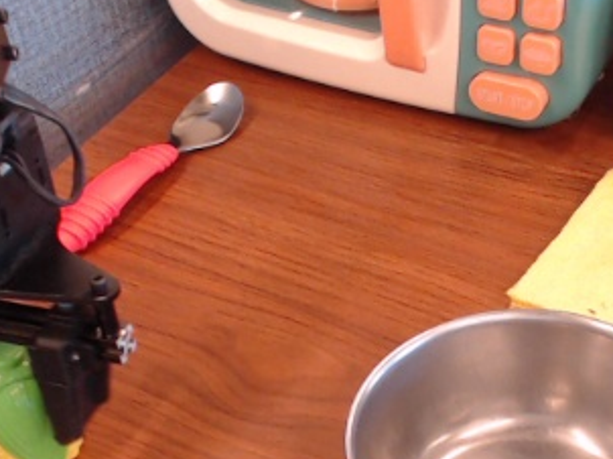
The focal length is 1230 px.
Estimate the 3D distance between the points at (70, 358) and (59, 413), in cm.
2.7
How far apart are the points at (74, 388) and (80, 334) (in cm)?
1.9
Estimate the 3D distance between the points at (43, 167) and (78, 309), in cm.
5.0
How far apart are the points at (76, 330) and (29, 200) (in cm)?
4.5
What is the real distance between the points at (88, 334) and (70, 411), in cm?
3.0
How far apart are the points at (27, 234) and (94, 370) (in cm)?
5.4
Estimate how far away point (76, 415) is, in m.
0.414
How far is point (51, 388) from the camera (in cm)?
40.5
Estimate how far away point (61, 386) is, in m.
0.403
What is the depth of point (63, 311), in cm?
39.6
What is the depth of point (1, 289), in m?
0.387
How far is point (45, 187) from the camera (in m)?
0.407
